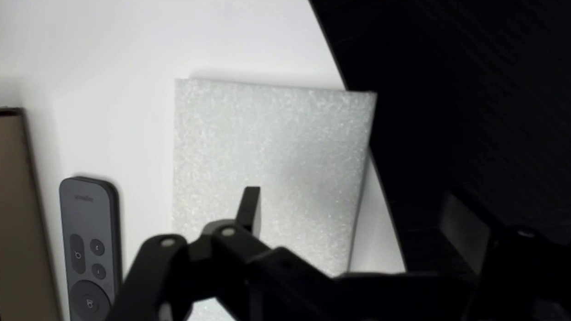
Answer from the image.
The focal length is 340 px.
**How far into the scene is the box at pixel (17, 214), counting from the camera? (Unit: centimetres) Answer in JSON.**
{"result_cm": 25.1}

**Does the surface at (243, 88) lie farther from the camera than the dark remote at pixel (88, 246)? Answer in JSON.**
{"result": false}

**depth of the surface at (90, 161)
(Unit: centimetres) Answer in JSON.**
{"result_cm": 24.6}

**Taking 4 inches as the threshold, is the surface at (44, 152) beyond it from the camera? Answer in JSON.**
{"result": true}

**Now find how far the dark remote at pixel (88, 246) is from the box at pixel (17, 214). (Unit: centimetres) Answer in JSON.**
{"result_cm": 5.8}

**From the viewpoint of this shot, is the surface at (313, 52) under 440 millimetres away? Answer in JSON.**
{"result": true}

